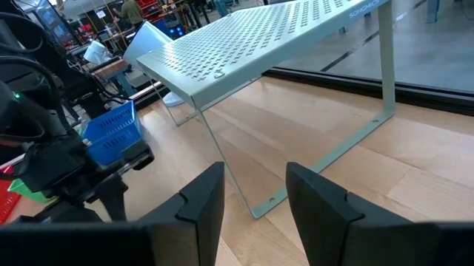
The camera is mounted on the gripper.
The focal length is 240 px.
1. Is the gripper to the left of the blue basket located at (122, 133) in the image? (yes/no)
No.
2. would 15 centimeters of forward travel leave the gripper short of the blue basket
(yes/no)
Yes.
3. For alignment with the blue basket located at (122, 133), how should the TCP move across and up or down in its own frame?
22.8 centimeters to the left and 10.8 centimeters down.
